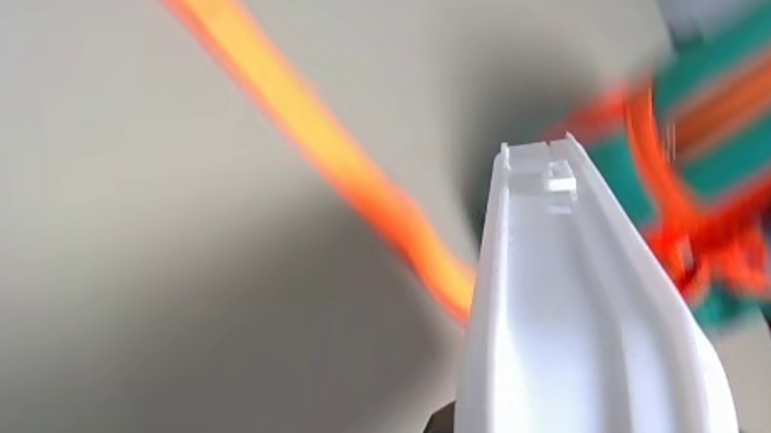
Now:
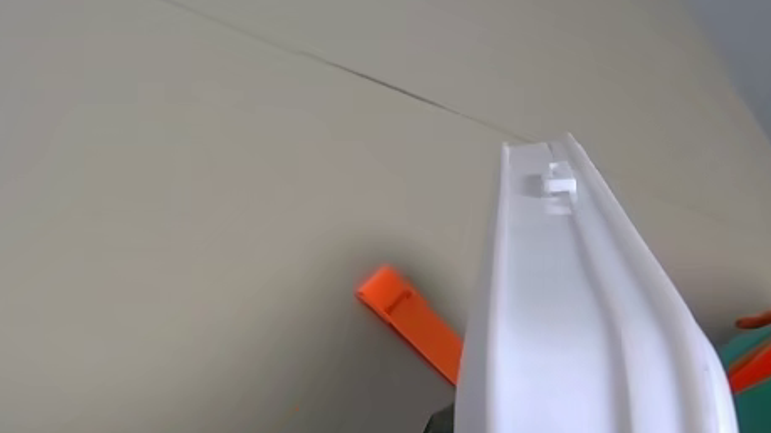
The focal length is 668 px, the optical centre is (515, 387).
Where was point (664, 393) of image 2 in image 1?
moved
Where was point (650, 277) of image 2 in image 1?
on the gripper
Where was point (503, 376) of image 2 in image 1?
moved
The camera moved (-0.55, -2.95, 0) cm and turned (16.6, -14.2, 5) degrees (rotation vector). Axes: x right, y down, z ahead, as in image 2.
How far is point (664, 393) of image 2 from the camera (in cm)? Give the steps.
Same point in image 1: it moved, so can't triangulate
Depth ~ 7.3 cm
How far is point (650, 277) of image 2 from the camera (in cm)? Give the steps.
Same point in image 1: it moves with the camera, so can't triangulate
Depth ~ 8.7 cm
